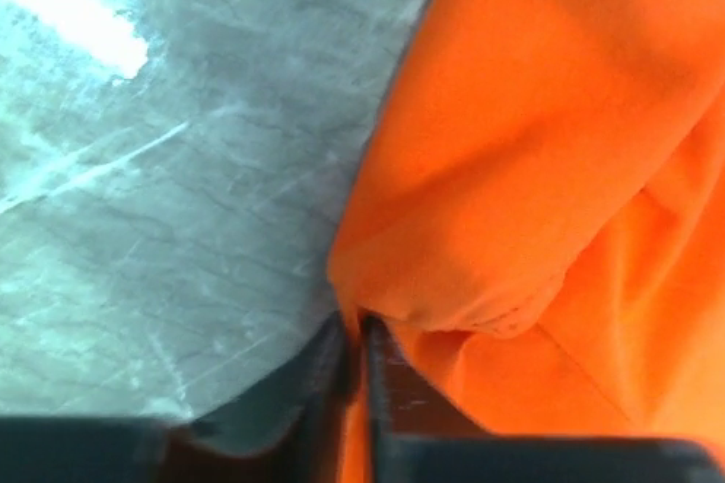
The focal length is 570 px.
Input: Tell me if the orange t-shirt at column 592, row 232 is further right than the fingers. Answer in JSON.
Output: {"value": true}
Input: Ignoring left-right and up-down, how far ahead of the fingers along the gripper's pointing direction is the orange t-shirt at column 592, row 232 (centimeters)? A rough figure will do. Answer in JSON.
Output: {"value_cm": 2}
